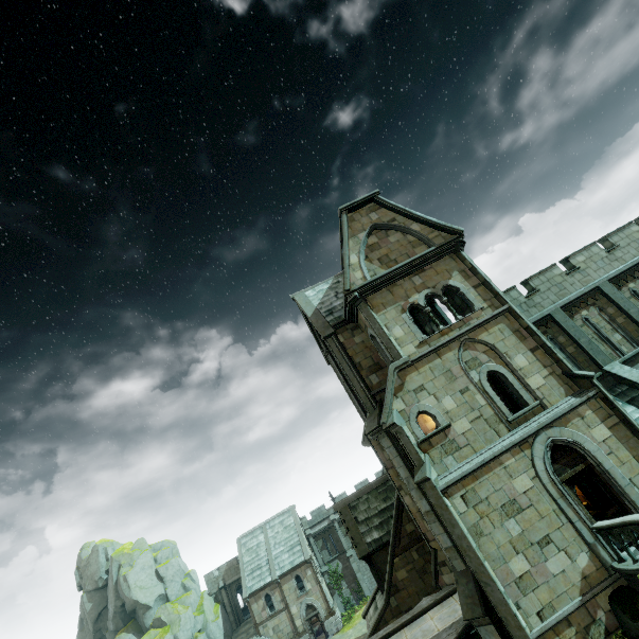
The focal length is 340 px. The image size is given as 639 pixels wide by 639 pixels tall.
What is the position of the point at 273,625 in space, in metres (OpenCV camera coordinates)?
(-5.09, 34.49, 38.23)

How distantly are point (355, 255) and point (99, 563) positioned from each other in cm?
5590

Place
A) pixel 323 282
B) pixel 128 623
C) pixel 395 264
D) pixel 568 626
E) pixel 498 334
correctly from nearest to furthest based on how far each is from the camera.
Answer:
pixel 568 626
pixel 498 334
pixel 395 264
pixel 323 282
pixel 128 623

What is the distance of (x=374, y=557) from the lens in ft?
68.0

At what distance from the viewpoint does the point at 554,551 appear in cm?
1131

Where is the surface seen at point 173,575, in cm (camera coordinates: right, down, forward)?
(-1852, 3254, 4290)

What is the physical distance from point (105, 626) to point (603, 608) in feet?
190

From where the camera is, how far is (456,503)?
12.1 m

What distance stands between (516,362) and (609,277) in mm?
9062

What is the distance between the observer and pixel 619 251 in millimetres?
18847

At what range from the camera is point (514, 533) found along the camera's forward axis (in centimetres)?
1161

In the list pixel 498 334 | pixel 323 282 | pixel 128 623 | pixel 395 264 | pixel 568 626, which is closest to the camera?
pixel 568 626

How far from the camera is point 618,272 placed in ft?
59.9

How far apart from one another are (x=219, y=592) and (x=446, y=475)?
46.5 meters

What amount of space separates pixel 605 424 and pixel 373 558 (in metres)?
15.2

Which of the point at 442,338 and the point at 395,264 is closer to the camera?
the point at 442,338

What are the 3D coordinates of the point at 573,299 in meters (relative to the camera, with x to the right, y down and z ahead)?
(13.26, -1.06, 17.83)

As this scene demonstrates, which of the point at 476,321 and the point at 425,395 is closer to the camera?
the point at 425,395

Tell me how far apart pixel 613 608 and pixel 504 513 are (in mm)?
3580

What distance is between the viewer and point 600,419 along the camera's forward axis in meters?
12.9

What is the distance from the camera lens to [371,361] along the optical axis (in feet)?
57.0

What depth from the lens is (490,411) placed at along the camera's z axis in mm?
13582

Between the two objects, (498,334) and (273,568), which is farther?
(273,568)
